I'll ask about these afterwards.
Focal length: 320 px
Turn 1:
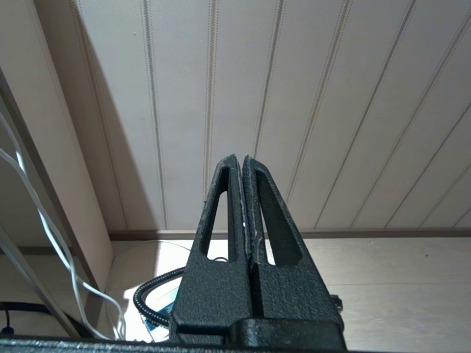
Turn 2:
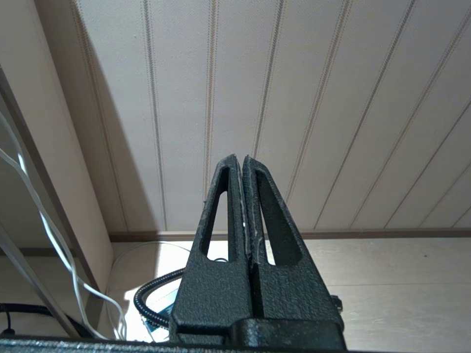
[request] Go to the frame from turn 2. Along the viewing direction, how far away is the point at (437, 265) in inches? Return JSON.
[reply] {"answer_in": 41.7}
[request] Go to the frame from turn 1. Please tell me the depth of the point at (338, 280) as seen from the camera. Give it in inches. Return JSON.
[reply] {"answer_in": 38.8}
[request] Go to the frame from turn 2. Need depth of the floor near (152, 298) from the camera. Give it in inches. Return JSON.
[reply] {"answer_in": 34.5}
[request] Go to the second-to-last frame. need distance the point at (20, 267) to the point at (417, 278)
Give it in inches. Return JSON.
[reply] {"answer_in": 42.0}
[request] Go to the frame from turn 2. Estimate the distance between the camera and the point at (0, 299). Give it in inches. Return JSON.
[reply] {"answer_in": 33.6}
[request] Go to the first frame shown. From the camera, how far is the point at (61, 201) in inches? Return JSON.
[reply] {"answer_in": 23.1}
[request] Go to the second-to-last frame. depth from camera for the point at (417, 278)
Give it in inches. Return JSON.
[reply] {"answer_in": 40.1}
